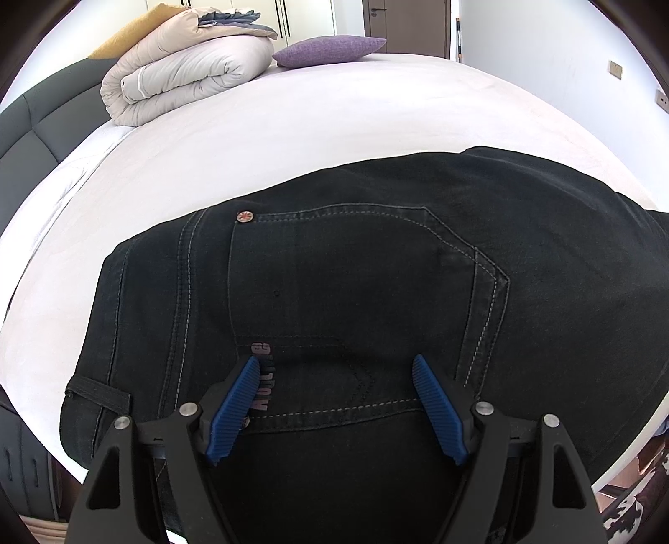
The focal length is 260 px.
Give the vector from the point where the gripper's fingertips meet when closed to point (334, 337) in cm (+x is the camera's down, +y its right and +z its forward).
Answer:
(-1.3, 0.0, -1.4)

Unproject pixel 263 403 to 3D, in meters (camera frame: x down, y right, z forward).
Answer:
(0.049, -0.031, 0.102)

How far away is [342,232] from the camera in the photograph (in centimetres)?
13.3

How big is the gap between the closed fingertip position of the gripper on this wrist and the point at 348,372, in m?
0.021

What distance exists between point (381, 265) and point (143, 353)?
14.0cm

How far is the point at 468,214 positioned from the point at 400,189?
0.047 m

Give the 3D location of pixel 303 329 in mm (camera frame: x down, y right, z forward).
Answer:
(18, -15, 119)

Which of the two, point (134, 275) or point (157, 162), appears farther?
point (157, 162)

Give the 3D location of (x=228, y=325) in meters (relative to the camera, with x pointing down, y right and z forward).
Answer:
(0.018, -0.053, 0.121)

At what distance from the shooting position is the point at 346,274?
0.125 m

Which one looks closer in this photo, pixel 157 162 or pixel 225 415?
pixel 225 415

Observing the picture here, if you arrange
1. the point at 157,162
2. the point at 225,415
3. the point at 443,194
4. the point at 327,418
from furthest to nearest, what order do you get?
the point at 157,162, the point at 443,194, the point at 327,418, the point at 225,415

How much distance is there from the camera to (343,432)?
0.315 ft

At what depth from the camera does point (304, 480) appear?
0.277 ft

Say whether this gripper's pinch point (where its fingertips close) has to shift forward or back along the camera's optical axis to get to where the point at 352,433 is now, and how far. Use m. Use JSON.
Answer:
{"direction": "back", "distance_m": 0.035}

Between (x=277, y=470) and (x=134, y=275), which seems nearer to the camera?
(x=277, y=470)

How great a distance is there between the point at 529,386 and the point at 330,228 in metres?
0.132

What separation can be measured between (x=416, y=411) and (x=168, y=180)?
17.07 inches

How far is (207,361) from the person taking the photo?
0.112 meters

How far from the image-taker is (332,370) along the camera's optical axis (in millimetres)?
111

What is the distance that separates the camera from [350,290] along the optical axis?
123 millimetres

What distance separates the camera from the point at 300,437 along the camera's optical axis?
0.312 feet

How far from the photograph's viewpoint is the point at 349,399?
4.08 inches

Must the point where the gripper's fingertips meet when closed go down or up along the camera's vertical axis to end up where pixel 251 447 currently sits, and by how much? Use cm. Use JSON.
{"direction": "down", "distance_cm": 3.3}

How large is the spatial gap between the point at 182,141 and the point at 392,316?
0.557 m

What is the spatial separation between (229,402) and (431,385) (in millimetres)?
72

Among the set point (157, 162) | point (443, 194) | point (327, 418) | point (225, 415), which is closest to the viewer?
point (225, 415)
